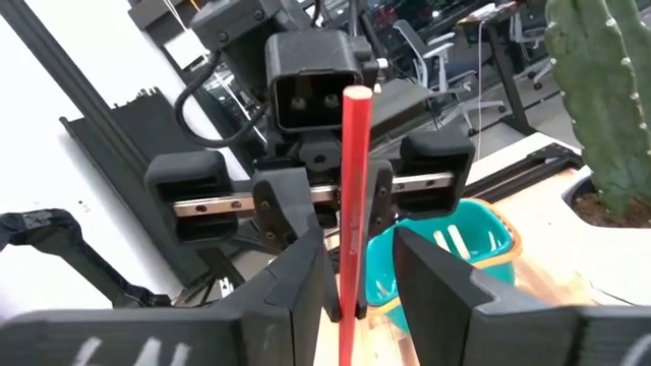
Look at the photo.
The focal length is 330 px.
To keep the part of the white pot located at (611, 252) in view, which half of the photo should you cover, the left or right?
Left.
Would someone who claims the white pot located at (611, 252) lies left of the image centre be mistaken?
Yes.
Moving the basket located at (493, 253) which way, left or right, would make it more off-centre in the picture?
Right.
